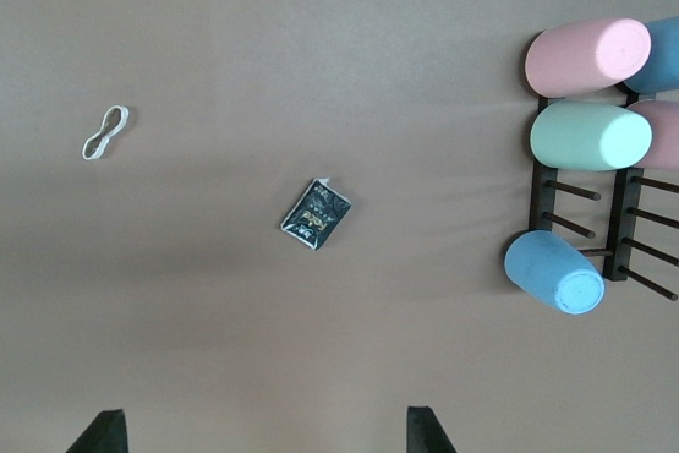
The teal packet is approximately 53 mm in width.
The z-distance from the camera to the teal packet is 578 mm.
